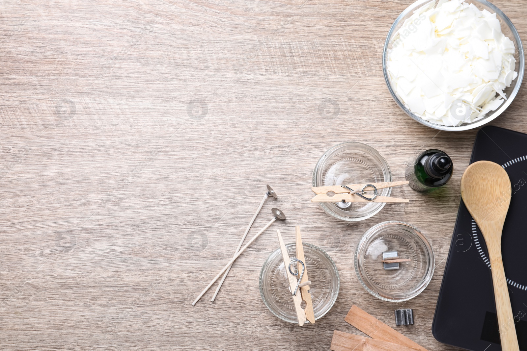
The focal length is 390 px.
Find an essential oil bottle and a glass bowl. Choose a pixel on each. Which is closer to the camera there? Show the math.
Essential oil bottle: pixel (429, 170), depth ≈ 27.3 cm
Glass bowl: pixel (406, 270), depth ≈ 30.4 cm
Comparison: 27.3 < 30.4
Closer: essential oil bottle
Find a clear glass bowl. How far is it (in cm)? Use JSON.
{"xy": [315, 274], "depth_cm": 30.1}
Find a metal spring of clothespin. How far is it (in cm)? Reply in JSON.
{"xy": [363, 192], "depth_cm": 28.9}
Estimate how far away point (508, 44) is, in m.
0.291
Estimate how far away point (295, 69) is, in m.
0.313
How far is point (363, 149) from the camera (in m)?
0.305
